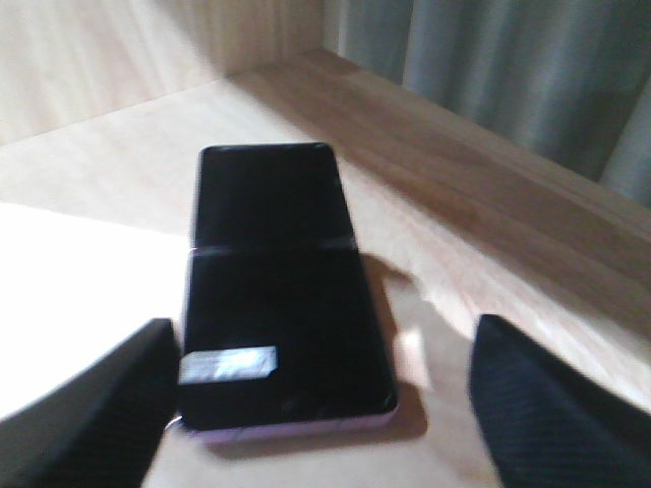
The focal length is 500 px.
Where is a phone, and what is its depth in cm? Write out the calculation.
Pixel: (273, 275)
Endpoints: (186, 295), (367, 281)
Span in the image = sqrt((367 - 186)**2 + (295 - 281)**2) = 182 px
Physical span ~ 7.9 cm
Depth = focal length * physical span / span in the image = 500 * 7.9 / 182 = 21.7 cm
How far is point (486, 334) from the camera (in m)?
0.107
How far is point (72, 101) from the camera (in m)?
0.312
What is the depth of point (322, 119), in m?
0.346
